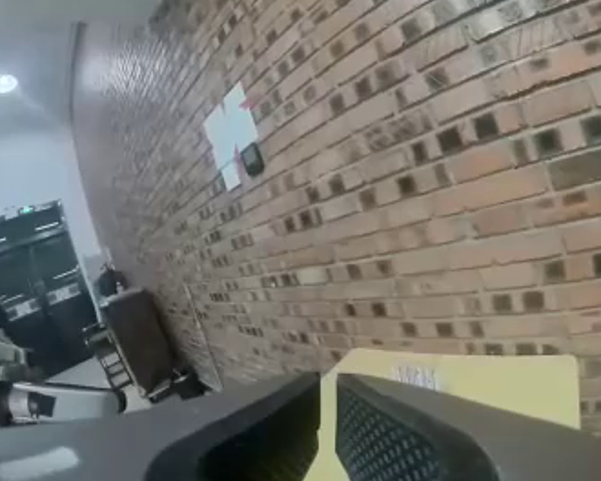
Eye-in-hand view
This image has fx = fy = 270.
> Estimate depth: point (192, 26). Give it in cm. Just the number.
95.0
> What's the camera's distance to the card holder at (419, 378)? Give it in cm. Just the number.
42.3
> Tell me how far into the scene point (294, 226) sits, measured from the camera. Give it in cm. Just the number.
85.9
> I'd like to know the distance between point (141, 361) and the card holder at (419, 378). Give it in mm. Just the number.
2559
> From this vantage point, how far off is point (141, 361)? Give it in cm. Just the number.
220.5
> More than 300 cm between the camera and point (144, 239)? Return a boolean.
False
